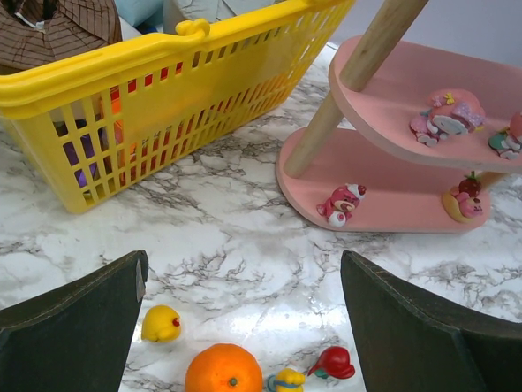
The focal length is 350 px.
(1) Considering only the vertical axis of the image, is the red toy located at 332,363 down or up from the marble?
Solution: down
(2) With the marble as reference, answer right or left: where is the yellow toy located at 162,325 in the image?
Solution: left
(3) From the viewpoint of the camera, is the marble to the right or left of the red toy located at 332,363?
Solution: left
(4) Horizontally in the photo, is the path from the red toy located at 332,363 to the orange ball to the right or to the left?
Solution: left
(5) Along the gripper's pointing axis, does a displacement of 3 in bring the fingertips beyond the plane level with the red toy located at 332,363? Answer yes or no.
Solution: yes
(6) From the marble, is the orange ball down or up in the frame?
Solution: down
